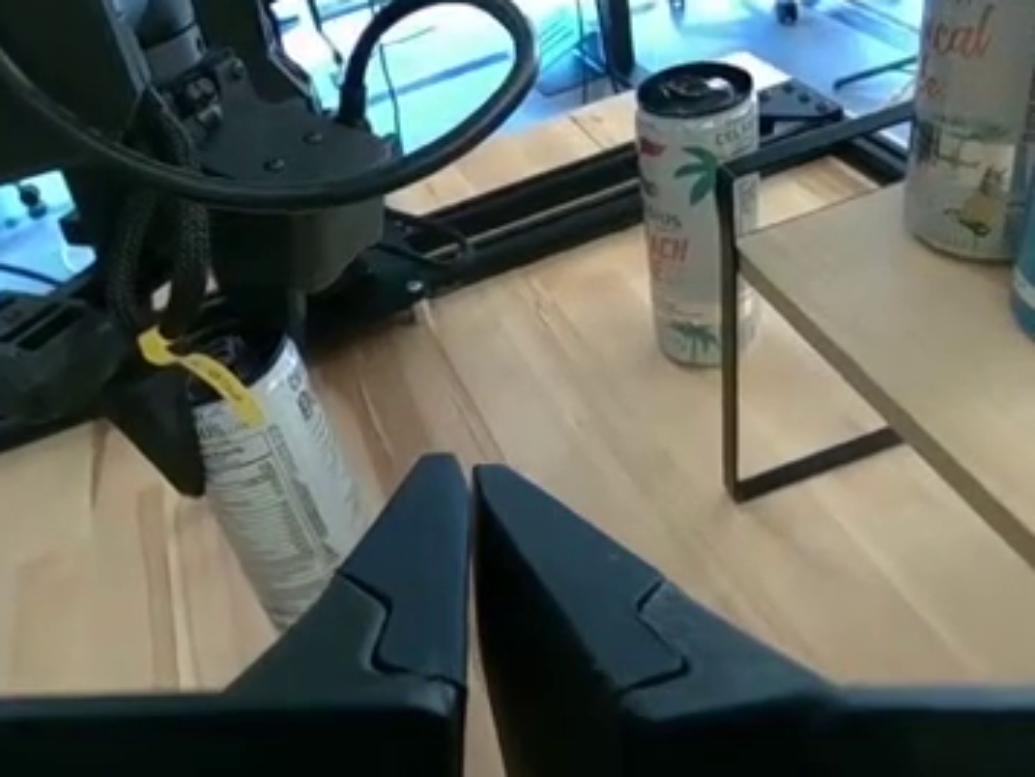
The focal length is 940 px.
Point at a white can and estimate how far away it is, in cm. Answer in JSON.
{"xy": [279, 482], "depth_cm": 35.1}
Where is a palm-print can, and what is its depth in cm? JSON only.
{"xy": [700, 111], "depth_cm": 43.5}
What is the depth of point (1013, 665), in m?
0.359
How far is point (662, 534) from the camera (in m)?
0.445
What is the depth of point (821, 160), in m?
0.649
